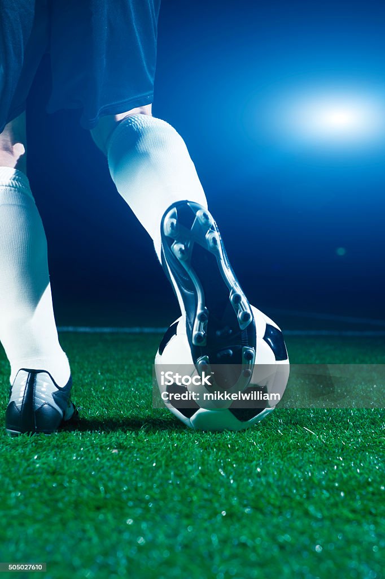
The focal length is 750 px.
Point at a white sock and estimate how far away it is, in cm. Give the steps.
Location: (151, 170)
Opposite edges: (133, 115), (160, 259)
Apparent size = sqrt((160 - 133)^2 + (259 - 115)^2) = 147 px
Physical size: about 23.8 cm
Distance from the camera = focal length * physical size / apparent size = 750 * 23.8 / 147 = 121.4 cm
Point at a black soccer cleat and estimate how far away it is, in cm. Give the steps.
Location: (208, 289)
Opposite edges: (176, 202), (242, 387)
Apparent size = sqrt((242 - 176)^2 + (387 - 202)^2) = 196 px
Physical size: about 29.0 cm
Distance from the camera = focal length * physical size / apparent size = 750 * 29.0 / 196 = 111.0 cm
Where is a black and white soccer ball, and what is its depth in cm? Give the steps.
Location: (225, 410)
Opposite edges: (158, 385), (288, 372)
Apparent size = sqrt((288 - 158)^2 + (385 - 372)^2) = 131 px
Physical size: about 20.5 cm
Distance from the camera = focal length * physical size / apparent size = 750 * 20.5 / 131 = 117.4 cm
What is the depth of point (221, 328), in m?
1.113
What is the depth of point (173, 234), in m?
1.121
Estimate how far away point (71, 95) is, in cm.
133.0
